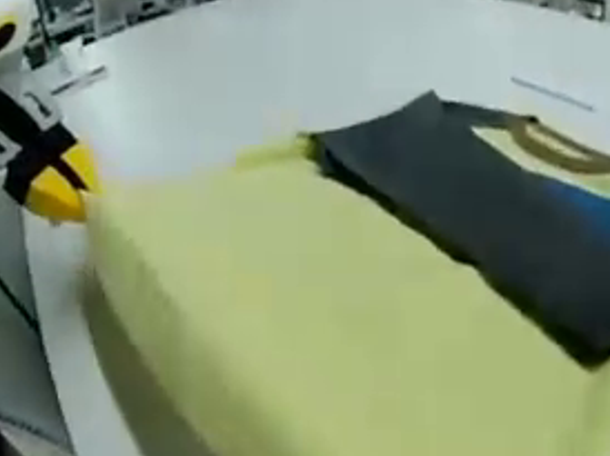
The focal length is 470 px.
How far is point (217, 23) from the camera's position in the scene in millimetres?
1221

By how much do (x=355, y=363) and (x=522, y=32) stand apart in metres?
0.820

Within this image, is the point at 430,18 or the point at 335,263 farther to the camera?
the point at 430,18

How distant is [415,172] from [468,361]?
187 mm

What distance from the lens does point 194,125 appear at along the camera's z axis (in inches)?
21.34

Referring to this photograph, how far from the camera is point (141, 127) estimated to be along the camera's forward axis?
58.1 centimetres

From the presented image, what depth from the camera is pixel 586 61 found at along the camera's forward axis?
62.3cm

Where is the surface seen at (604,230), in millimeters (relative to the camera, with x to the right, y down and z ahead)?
(202, -6, 277)

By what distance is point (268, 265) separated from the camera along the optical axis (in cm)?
27.3

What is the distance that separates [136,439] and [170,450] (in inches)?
0.84

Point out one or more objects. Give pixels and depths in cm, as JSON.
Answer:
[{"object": "folded dark grey garment", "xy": [544, 216], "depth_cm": 29.8}, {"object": "yellow template cloth", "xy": [343, 341], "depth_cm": 22.5}]

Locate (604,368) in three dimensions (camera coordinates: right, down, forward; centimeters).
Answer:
(14.8, 6.5, 19.2)

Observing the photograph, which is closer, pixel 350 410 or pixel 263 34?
pixel 350 410

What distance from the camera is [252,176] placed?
14.68 inches

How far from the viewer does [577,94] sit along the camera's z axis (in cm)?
49.8

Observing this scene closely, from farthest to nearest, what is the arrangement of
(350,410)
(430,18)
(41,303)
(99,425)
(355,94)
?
(430,18), (355,94), (41,303), (99,425), (350,410)

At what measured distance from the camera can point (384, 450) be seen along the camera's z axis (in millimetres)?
172

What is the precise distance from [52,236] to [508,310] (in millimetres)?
385
